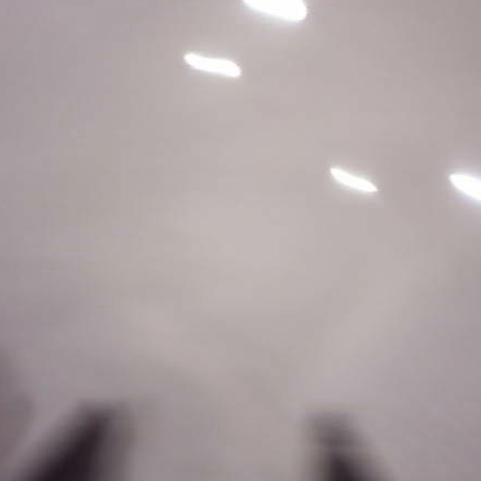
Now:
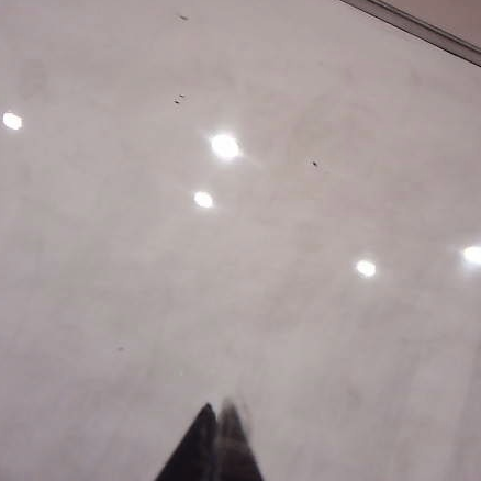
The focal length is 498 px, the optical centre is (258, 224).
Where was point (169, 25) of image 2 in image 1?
out of view
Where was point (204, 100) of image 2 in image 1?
out of view
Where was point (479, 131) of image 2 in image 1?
out of view
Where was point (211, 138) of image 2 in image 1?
out of view
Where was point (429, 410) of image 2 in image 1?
out of view
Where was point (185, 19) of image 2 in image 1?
out of view
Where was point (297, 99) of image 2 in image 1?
out of view
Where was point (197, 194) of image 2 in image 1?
out of view
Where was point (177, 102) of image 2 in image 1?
out of view
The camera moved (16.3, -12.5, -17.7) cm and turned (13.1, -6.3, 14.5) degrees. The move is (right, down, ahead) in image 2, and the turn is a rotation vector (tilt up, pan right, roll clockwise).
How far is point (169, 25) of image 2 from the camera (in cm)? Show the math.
Same point in image 1: out of view, so can't triangulate
Depth by eye ≈ 39.5 cm
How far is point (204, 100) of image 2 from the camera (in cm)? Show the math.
Same point in image 1: out of view, so can't triangulate
Depth by eye ≈ 39.0 cm
